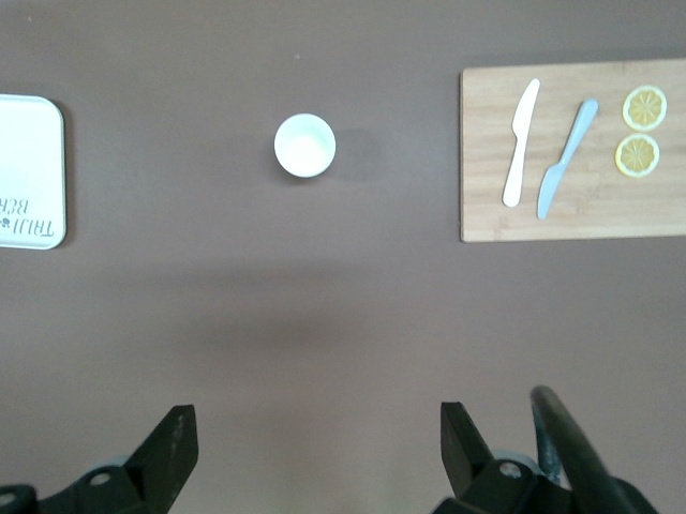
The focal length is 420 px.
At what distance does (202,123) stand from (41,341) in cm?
42.7

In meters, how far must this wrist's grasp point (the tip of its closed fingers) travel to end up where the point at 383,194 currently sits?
0.47

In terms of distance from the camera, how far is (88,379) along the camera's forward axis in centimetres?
65.2

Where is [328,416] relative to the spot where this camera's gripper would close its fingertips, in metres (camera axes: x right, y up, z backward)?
(-0.016, -0.186, -0.482)

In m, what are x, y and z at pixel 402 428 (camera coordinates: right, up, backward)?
(0.089, -0.266, -0.645)

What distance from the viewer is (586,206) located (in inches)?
22.88

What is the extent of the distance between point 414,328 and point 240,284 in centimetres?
26.9

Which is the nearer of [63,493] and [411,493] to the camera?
[63,493]

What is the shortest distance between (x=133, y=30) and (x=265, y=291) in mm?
418

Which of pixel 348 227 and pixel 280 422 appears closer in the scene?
pixel 348 227

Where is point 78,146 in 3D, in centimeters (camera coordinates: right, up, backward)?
(-39.4, 16.6, -60.6)

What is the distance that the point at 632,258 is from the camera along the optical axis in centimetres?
60.0

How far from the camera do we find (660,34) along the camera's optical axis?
22.07 inches

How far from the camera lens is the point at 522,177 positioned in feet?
1.89

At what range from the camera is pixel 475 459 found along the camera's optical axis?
0.373 ft

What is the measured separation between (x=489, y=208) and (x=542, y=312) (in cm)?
17.9

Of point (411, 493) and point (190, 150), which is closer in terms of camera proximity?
point (190, 150)

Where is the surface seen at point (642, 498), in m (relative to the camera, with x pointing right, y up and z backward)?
(0.068, -0.055, -0.094)

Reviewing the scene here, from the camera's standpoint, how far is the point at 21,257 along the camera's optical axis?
0.63m

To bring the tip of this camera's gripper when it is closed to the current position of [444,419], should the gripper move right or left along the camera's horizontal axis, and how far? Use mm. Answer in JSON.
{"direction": "right", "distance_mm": 45}

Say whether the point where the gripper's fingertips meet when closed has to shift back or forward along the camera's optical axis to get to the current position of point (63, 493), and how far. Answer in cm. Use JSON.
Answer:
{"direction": "back", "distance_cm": 5.9}

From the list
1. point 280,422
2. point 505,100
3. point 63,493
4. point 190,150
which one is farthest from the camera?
point 280,422

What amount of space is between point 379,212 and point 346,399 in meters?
0.29

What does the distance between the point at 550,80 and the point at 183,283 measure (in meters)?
0.60

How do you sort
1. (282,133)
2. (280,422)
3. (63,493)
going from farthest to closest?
(280,422), (282,133), (63,493)

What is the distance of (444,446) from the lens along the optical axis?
5.67 inches

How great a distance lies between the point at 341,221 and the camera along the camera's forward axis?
1.995 ft
